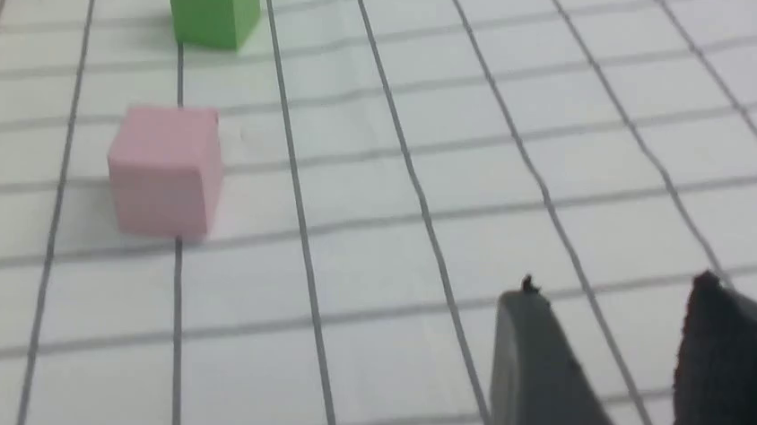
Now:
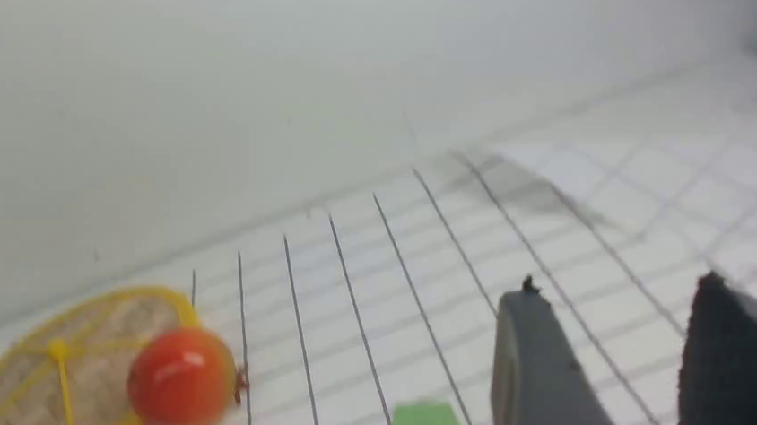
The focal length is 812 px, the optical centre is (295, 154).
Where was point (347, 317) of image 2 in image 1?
out of view
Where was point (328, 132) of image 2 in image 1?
out of view
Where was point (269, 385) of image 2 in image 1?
out of view
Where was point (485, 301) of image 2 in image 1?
out of view
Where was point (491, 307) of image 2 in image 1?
out of view
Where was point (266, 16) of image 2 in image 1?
out of view
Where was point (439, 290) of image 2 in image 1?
out of view
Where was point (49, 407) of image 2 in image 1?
out of view
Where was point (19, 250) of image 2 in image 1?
out of view
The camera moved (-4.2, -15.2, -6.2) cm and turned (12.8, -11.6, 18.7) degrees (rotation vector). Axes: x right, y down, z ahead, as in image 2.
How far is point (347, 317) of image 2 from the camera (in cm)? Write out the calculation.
Same point in image 1: out of view, so can't triangulate
Depth by eye ≈ 61.8 cm
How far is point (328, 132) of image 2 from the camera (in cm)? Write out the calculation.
Same point in image 1: out of view, so can't triangulate
Depth by eye ≈ 79.4 cm
